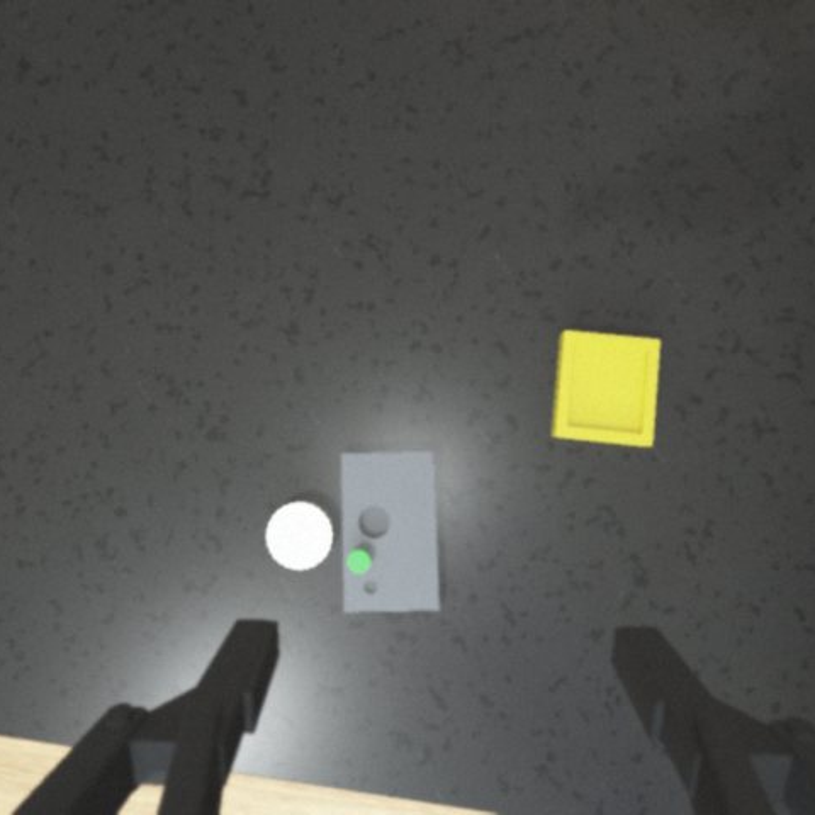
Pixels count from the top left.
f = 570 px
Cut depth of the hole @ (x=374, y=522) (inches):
0.2
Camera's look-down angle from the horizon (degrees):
85
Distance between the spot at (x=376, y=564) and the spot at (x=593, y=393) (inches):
9.1
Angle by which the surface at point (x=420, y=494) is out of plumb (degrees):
90
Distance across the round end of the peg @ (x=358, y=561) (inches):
0.7
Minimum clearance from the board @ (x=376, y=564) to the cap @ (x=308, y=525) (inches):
0.3
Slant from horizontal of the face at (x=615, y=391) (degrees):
0
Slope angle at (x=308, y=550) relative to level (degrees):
0
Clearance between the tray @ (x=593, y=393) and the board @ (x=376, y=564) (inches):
4.0
